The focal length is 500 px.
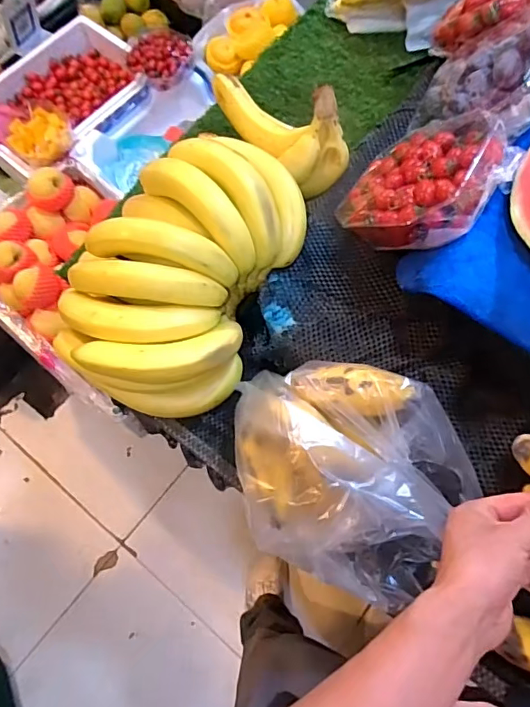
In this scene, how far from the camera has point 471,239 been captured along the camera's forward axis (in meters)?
0.455

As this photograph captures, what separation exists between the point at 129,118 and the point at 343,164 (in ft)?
2.717

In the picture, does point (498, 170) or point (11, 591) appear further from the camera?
point (11, 591)

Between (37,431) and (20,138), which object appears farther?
(37,431)

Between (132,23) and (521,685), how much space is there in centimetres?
174.8

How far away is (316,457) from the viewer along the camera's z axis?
41.9 centimetres

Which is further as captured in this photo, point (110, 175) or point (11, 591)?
point (11, 591)

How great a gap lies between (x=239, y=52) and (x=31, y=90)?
0.525 metres

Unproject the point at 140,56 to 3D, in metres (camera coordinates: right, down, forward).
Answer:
(-0.283, -0.676, 1.129)

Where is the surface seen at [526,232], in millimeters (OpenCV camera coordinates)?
(217, -101, 410)

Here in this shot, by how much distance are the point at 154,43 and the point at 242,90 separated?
2.300 feet

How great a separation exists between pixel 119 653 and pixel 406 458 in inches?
46.19

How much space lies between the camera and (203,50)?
3.989 ft

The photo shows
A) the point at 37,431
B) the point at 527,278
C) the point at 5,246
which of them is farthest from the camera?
the point at 37,431

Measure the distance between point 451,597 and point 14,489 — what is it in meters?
1.358

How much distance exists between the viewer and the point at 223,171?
48.6 cm

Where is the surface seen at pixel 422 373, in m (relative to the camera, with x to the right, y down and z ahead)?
(0.158, 0.020, 0.497)

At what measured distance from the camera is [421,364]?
49.9cm

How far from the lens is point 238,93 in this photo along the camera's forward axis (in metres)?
0.606

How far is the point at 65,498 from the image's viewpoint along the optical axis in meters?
1.405

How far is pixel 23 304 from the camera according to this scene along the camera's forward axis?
37.75 inches

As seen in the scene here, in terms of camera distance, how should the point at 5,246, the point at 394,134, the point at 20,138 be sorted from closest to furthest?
the point at 394,134 < the point at 5,246 < the point at 20,138

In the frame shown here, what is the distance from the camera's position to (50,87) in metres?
1.239
